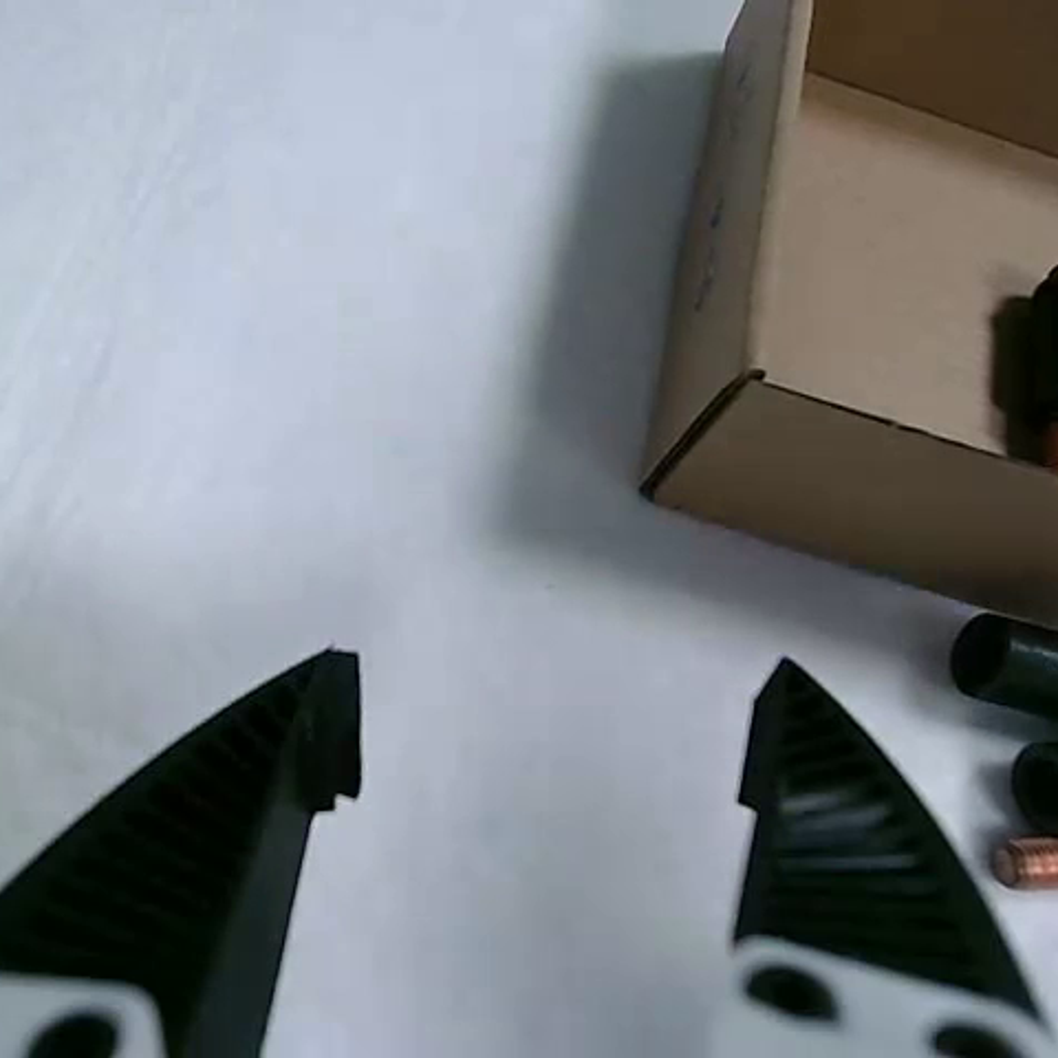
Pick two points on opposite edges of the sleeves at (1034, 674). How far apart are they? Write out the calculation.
True size ~ 1.8 cm
Edges: (1025, 712), (1047, 629)
Size in pixels = sqrt((1047 - 1025)**2 + (712 - 629)**2) = 86 px
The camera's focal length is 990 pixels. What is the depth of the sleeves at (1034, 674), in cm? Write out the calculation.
Distance from the camera = focal length * true size / size in pixels = 990 * 1.8 / 86 = 20.7 cm
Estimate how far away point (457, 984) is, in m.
0.17
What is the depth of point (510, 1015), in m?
0.17
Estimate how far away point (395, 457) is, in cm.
22.4
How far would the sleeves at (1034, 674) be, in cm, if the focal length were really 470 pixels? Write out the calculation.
Distance from the camera = focal length * true size / size in pixels = 470 * 1.8 / 86 = 9.8 cm
